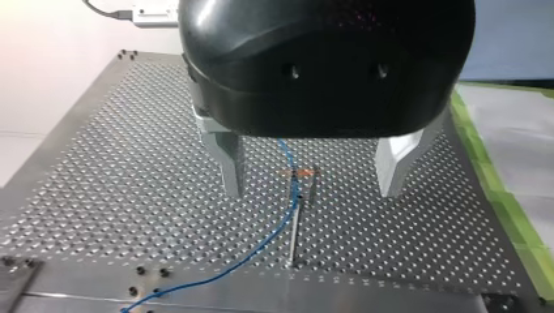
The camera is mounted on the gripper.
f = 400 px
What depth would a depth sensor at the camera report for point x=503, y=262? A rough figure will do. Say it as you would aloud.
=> Fifty-seven centimetres
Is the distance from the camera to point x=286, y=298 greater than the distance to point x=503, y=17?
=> No
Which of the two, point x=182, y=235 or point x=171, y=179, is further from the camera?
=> Point x=171, y=179
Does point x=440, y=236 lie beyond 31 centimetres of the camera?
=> Yes
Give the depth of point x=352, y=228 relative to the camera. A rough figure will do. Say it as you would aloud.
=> Sixty-one centimetres
